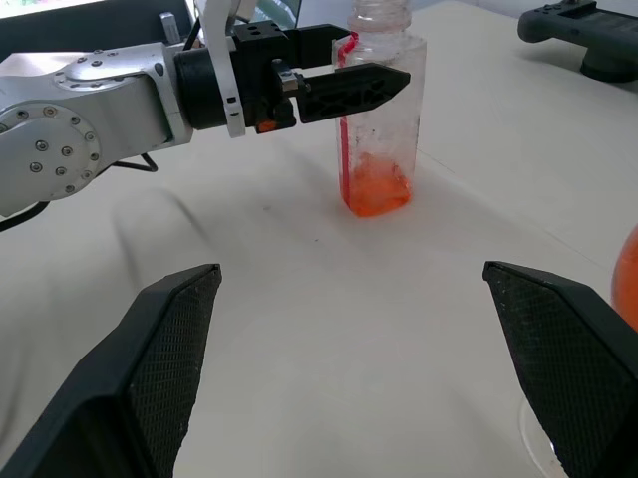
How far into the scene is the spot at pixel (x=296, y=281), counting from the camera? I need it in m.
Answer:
0.283
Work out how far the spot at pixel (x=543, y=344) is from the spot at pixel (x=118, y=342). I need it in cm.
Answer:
8.0
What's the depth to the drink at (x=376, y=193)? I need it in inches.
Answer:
12.7
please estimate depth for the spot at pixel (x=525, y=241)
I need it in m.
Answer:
0.292
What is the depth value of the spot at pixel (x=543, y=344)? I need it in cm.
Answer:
7.8
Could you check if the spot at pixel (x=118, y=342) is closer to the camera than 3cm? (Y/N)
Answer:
N
